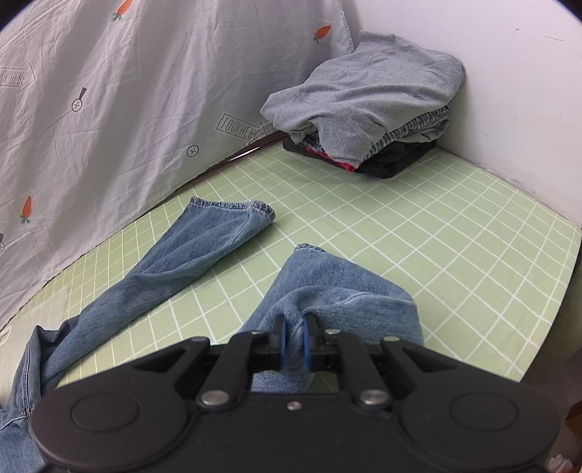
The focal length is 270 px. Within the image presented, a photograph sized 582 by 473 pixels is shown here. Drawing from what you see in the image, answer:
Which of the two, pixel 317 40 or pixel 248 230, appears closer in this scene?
pixel 248 230

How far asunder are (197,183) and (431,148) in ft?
1.759

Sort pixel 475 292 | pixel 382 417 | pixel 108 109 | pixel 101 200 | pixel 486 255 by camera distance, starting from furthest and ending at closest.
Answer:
pixel 101 200, pixel 108 109, pixel 486 255, pixel 475 292, pixel 382 417

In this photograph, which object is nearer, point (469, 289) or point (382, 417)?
point (382, 417)

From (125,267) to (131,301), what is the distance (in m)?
0.136

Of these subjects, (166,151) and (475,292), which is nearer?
(475,292)

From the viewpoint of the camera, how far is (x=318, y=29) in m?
0.494

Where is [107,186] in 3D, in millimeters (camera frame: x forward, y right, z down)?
(484, -422, -149)

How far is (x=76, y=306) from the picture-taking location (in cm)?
37.8

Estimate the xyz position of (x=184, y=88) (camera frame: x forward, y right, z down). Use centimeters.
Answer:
(43.9, -22.7, -33.2)

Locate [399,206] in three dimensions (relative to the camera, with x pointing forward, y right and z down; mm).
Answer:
(392, 157, -71)

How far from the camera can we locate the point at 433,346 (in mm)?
236

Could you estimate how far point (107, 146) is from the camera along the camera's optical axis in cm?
43.2

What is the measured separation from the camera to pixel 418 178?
437 mm

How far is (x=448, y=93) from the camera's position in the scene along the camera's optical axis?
0.357m

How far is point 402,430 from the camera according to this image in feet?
0.144

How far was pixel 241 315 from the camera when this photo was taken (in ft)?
1.019

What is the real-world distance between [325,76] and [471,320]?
1.505 feet

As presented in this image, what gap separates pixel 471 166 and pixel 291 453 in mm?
570

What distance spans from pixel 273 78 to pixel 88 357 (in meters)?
0.650

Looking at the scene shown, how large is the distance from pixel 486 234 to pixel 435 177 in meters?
0.160

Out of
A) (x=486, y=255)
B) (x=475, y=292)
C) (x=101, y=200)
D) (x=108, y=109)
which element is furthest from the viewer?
(x=101, y=200)

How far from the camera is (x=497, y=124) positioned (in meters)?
0.353
